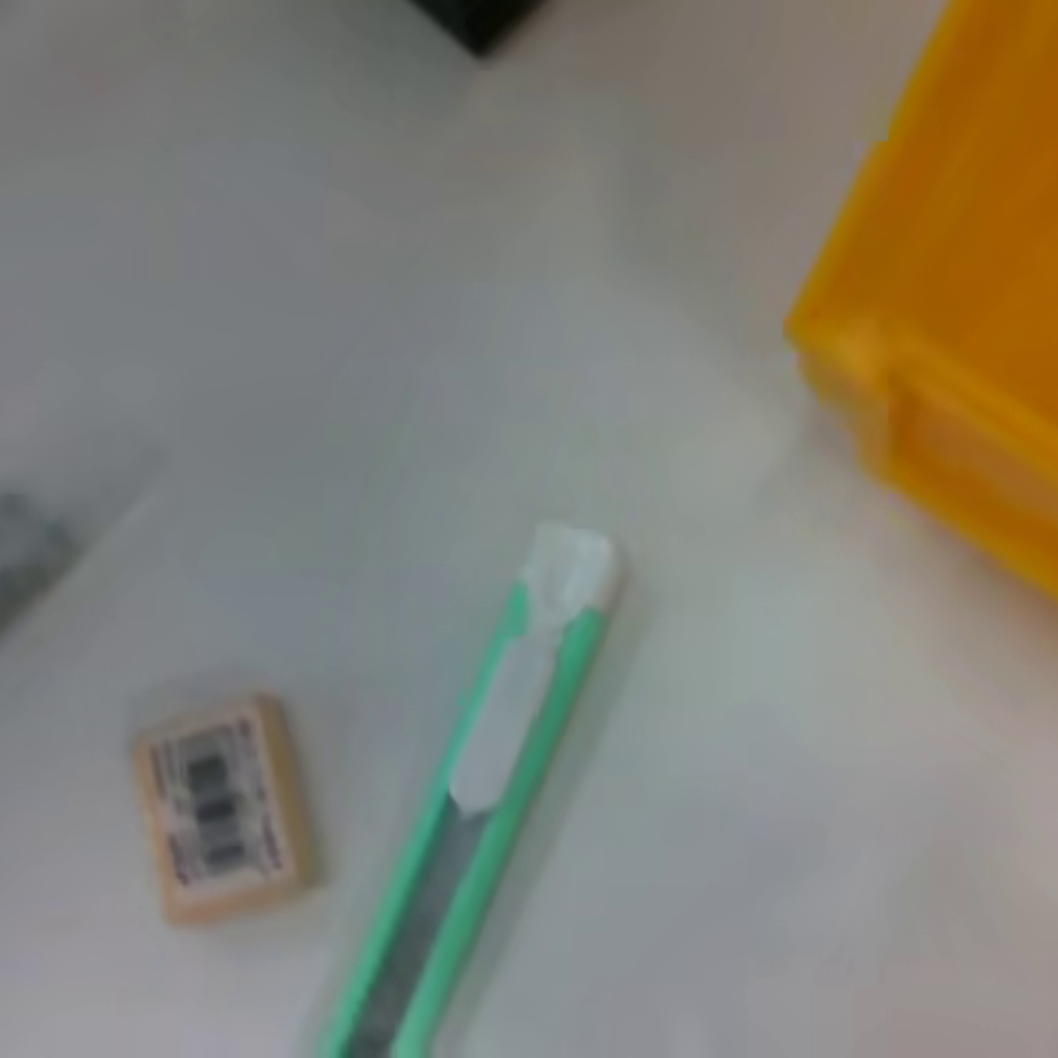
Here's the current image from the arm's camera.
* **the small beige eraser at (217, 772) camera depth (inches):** 8.3
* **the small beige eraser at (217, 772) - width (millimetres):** 23
